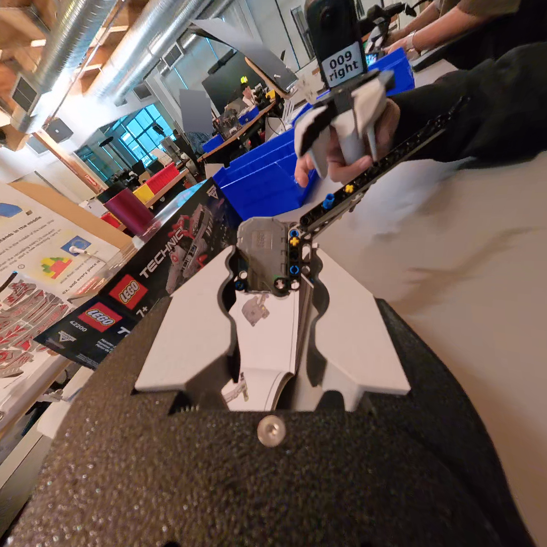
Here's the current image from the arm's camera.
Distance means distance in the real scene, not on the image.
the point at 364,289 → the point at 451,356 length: 12.6 cm
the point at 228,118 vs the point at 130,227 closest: The point at 130,227
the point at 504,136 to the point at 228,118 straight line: 347.8 cm
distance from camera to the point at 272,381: 19.8 cm
